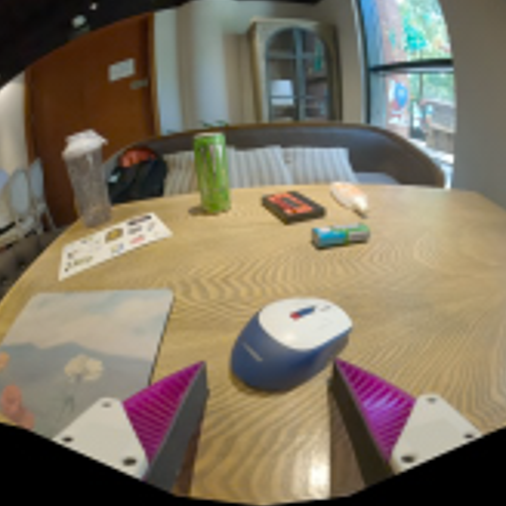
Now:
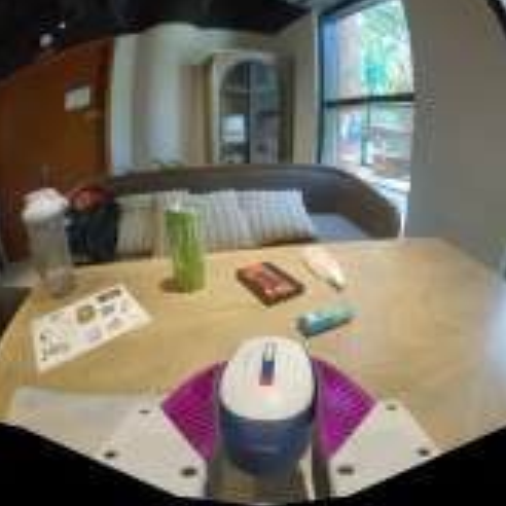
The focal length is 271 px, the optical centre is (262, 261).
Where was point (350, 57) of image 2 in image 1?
[390, 24]
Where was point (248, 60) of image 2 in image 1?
[290, 28]
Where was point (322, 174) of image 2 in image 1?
[367, 133]
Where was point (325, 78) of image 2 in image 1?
[368, 45]
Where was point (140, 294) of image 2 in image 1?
[167, 218]
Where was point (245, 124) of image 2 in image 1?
[293, 89]
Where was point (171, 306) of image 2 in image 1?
[193, 225]
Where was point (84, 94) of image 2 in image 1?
[128, 65]
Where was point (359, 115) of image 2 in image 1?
[404, 80]
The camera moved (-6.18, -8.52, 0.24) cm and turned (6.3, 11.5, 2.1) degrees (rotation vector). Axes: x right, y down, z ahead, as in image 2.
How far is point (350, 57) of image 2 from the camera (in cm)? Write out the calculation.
Same point in image 1: (390, 24)
Lens distortion: too large to triangulate
Estimated depth ≈ 173.7 cm
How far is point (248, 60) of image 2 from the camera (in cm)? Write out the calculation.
Same point in image 1: (290, 28)
Lens distortion: too large to triangulate
Estimated depth ≈ 209.1 cm
